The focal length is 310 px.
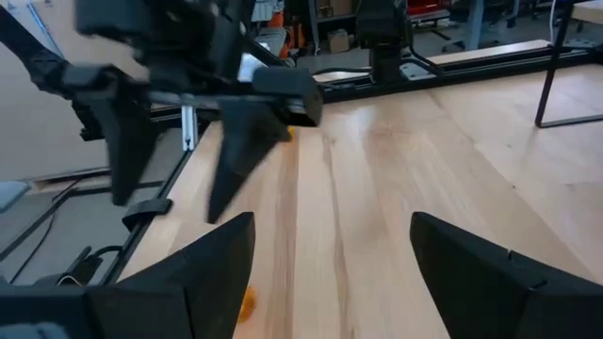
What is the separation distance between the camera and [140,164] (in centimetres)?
22.7

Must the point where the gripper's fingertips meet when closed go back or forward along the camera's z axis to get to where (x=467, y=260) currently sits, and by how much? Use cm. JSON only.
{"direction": "back", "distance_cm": 3.5}

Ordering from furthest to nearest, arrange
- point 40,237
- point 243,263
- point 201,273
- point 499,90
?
point 40,237 → point 499,90 → point 243,263 → point 201,273

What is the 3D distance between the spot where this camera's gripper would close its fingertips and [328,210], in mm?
233

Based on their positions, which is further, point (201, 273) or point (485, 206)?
point (485, 206)

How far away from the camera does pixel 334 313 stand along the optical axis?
240 millimetres

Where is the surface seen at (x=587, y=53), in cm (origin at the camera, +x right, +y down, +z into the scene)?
(50.7, -21.0, 53.6)

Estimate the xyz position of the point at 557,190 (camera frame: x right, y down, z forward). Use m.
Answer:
(0.260, 0.020, 0.306)

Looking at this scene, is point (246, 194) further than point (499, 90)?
No

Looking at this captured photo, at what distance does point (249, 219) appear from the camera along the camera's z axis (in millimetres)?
97

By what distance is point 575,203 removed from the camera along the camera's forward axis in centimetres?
28.9

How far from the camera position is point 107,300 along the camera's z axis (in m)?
0.038

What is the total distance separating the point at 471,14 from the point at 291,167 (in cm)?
261.5

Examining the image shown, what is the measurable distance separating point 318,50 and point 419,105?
12.651 feet

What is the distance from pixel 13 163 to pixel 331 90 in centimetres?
251.6

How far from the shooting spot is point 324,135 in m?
0.489

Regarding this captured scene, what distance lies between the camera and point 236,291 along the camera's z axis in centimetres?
8.5

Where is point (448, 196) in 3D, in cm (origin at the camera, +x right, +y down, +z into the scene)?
(15.8, 2.7, 32.7)

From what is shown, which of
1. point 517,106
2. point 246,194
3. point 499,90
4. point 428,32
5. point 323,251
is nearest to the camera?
point 323,251

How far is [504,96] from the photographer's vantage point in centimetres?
49.3

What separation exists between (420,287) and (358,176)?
0.538 ft

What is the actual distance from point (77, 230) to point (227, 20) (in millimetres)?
2048

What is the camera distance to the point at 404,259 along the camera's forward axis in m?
0.270

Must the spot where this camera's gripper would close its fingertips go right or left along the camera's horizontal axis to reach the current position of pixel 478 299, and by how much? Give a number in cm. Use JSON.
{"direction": "right", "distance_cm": 3.1}

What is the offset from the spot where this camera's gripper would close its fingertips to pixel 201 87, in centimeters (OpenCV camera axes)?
(-8.1, -7.7, 10.1)

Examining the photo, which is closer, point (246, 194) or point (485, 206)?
point (485, 206)

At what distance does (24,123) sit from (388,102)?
93.40 inches
